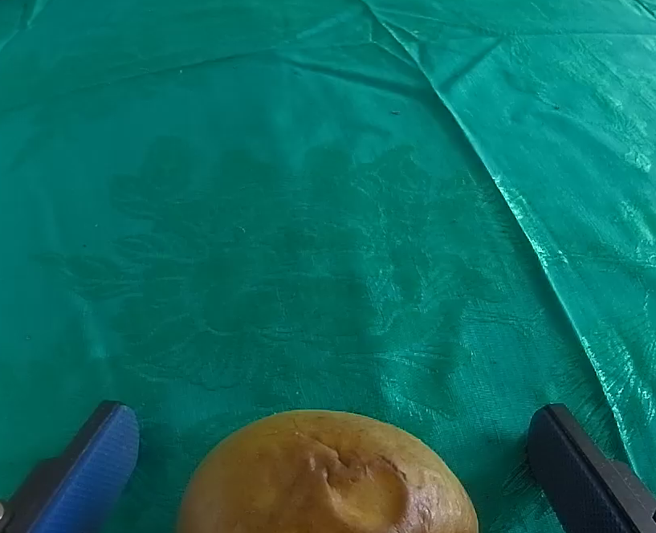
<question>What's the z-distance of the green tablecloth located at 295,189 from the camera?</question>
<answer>16 centimetres</answer>
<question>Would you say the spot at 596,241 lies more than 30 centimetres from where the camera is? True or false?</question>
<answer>False</answer>
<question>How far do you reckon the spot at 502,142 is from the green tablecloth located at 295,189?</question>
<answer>8 centimetres</answer>
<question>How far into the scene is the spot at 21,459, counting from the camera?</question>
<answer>11 centimetres</answer>
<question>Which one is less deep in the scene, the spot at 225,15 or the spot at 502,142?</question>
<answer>The spot at 502,142</answer>
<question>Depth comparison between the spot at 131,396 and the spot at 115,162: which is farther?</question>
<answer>The spot at 115,162</answer>
